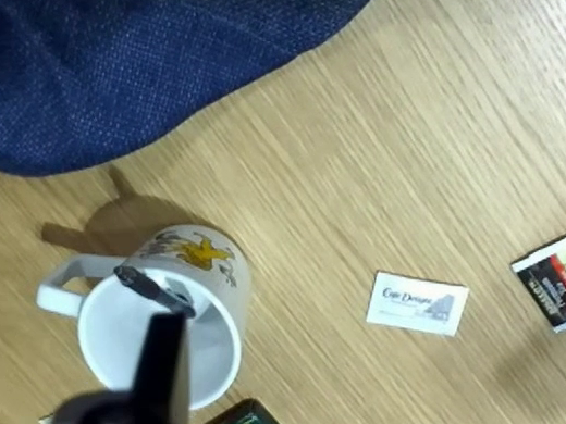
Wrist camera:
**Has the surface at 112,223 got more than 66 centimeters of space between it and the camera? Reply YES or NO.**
NO.

